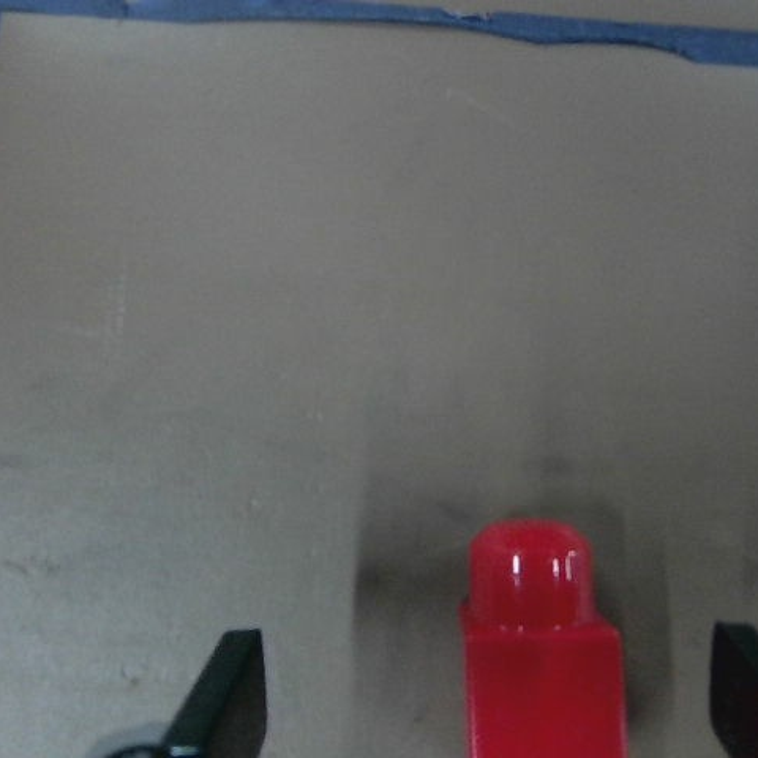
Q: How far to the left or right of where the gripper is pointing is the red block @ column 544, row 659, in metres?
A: right: 0.011
